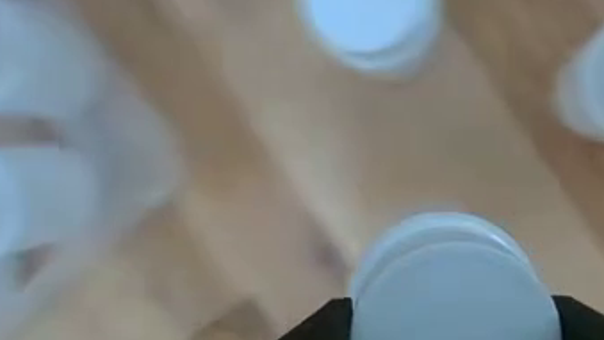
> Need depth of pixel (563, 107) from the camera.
20.3 centimetres
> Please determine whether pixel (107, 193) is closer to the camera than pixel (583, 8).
No
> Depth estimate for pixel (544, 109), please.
21.4 centimetres
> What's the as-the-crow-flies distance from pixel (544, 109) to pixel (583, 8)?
4.0 centimetres
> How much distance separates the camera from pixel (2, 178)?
21.0 centimetres
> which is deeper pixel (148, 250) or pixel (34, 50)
Pixel (148, 250)
